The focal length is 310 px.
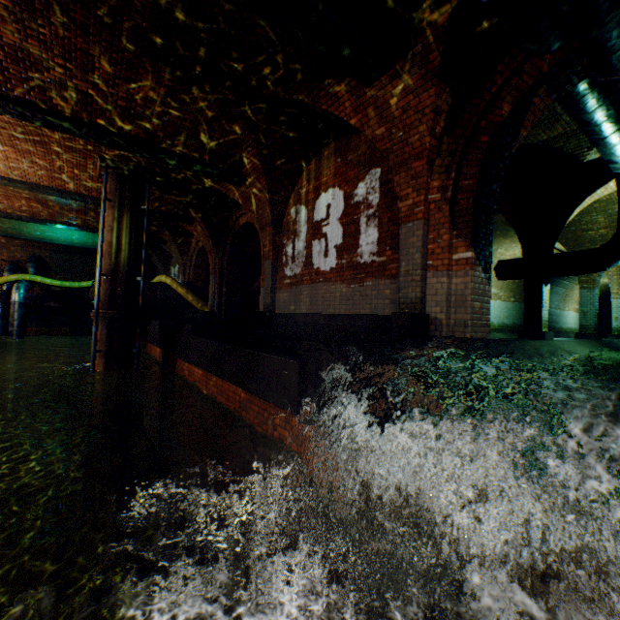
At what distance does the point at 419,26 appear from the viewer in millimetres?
4031

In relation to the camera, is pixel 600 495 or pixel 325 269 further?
pixel 325 269

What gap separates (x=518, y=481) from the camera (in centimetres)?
211

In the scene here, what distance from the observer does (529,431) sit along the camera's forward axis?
2662 millimetres

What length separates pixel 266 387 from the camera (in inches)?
180

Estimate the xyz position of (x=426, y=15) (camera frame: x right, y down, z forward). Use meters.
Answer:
(1.47, -3.71, 3.91)

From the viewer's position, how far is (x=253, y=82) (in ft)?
18.3

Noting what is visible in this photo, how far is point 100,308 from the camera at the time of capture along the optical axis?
8.98 meters

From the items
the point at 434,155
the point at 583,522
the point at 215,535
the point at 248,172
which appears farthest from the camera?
the point at 248,172

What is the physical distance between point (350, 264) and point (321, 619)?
5.50m

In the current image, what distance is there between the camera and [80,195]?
34.2 feet

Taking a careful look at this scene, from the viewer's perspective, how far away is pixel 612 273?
1424 cm

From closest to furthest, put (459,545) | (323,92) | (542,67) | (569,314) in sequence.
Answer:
(459,545), (542,67), (323,92), (569,314)

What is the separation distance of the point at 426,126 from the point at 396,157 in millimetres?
663

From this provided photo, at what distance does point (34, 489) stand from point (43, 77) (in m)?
11.4

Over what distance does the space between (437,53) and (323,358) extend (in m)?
4.32

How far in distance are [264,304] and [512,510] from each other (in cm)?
786

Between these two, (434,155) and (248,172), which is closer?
(434,155)

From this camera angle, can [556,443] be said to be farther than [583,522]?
Yes

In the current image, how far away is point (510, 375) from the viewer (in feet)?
13.3

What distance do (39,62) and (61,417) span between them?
17346mm

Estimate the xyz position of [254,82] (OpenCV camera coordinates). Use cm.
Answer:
(-100, -408, 557)

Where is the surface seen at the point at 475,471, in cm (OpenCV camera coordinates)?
(123, 121, 232)
